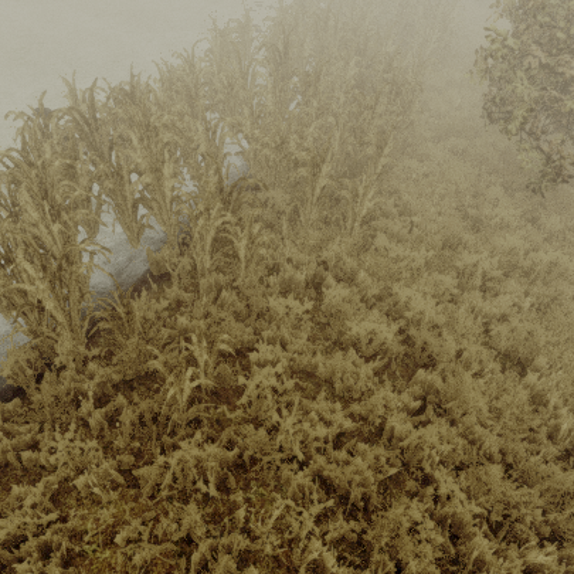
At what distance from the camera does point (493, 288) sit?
681 cm

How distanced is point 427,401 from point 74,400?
3.97m

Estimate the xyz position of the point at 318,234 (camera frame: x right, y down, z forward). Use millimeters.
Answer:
(448, -776, 6554)

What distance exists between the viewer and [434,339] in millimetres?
5459

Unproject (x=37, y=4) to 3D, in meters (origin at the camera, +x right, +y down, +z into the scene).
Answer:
(-9.55, -10.81, 16.54)

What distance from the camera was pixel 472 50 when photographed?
50.5 ft

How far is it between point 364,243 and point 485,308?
1.91 meters

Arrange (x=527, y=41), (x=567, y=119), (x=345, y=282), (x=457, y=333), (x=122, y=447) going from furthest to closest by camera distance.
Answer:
1. (x=567, y=119)
2. (x=527, y=41)
3. (x=345, y=282)
4. (x=457, y=333)
5. (x=122, y=447)

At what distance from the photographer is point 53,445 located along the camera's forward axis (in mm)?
4282

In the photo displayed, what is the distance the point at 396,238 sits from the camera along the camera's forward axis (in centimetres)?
711

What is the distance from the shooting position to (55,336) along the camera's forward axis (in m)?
4.98

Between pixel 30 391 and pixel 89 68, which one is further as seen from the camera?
pixel 89 68

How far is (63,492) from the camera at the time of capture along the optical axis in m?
4.35

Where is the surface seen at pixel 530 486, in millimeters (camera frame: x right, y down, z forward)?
(2468, 2011, 4784)

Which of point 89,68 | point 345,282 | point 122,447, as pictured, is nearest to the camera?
point 122,447

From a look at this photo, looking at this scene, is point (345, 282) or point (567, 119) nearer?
point (345, 282)

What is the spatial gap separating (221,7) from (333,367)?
1888cm

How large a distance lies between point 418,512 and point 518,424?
1617mm

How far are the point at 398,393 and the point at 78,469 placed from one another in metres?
3.47

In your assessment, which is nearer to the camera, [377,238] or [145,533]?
[145,533]

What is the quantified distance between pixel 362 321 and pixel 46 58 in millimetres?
13242

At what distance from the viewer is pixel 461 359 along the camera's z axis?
5.48m

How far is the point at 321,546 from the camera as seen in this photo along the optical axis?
4032 mm
